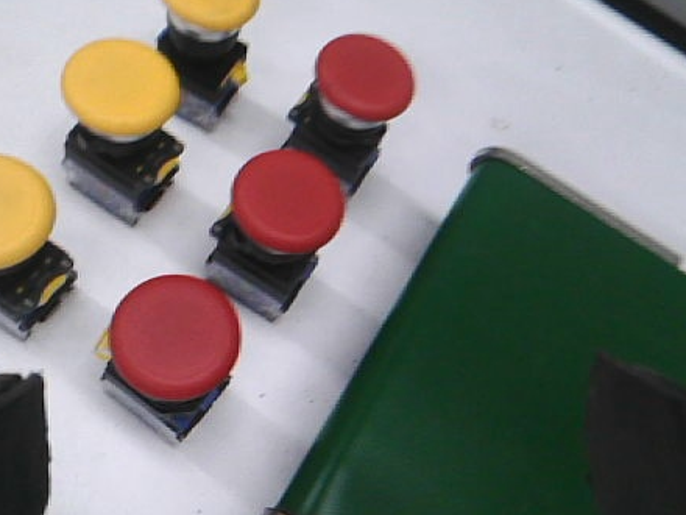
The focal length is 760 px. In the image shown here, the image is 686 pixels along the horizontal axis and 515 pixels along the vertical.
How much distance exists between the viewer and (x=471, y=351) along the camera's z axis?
0.814 feet

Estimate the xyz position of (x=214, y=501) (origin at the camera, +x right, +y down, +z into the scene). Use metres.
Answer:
(-0.046, 0.087, 0.274)

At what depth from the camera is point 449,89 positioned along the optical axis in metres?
0.376

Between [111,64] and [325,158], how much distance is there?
3.64 inches

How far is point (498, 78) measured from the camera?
1.271 feet

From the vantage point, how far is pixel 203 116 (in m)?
0.322

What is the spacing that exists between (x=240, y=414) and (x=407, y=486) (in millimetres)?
86

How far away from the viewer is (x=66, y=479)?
0.264 m

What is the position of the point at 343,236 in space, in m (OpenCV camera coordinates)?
(0.000, -0.009, 0.329)

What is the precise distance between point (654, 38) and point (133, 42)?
0.989 ft

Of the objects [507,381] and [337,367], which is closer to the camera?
[507,381]

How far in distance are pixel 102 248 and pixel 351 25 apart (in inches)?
6.62

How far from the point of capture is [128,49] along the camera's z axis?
254 millimetres

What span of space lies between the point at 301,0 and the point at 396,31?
0.164ft

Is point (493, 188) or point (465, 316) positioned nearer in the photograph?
point (465, 316)

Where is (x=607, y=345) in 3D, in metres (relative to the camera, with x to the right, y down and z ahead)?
(0.089, 0.030, 0.262)

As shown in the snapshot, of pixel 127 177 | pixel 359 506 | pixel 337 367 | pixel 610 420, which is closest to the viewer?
pixel 610 420

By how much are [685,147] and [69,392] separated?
1.049 ft

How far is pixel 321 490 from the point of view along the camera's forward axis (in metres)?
0.219

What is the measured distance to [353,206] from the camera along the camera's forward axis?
336 mm

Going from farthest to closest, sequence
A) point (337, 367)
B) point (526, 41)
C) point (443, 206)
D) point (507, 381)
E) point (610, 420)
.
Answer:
point (526, 41) → point (443, 206) → point (337, 367) → point (507, 381) → point (610, 420)

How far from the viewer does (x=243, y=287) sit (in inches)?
11.45

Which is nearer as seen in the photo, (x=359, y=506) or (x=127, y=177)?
(x=359, y=506)
